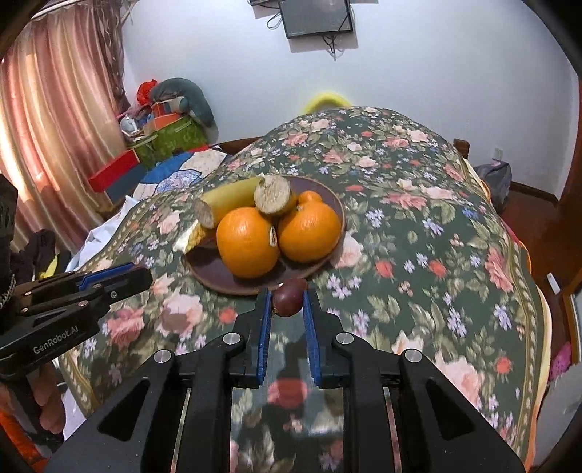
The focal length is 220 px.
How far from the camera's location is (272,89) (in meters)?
1.260

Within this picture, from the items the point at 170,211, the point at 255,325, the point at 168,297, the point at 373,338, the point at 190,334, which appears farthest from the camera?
the point at 170,211

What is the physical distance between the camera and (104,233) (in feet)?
1.995

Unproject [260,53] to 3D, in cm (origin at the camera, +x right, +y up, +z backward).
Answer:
(-15.5, 122.0, -108.0)

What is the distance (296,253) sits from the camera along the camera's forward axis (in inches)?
7.97

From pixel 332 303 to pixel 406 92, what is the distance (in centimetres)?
144.1

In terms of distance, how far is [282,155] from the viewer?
470 mm

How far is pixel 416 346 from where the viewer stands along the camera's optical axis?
13.8 cm

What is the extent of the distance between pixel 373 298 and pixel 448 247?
12.0cm

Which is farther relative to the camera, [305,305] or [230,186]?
[230,186]

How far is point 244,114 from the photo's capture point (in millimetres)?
1451

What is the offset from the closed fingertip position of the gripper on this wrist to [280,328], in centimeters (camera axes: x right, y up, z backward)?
(-0.4, -3.5, -4.7)

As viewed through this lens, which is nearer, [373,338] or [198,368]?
[198,368]

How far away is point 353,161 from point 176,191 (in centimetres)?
38.2

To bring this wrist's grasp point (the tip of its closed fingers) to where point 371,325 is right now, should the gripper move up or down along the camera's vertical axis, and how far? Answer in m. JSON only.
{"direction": "down", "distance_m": 0.029}

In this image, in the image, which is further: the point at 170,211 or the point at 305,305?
the point at 170,211

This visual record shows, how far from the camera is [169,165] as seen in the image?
0.958 m

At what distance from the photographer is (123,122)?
1.318m

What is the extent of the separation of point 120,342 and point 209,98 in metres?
1.759

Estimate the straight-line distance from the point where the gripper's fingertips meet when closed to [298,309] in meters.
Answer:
0.013

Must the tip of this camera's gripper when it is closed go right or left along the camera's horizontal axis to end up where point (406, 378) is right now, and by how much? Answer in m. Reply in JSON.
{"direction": "right", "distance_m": 0.038}

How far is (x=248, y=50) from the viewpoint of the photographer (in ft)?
3.535

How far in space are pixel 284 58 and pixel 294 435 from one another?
5.281ft

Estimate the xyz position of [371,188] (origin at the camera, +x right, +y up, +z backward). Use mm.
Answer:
(130, 79, -313)

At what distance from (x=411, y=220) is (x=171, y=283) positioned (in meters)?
0.291

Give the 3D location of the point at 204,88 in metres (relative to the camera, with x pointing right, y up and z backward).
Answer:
(-0.607, 1.160, -1.348)

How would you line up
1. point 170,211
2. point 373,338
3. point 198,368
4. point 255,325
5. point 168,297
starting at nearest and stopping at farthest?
point 198,368, point 255,325, point 373,338, point 168,297, point 170,211
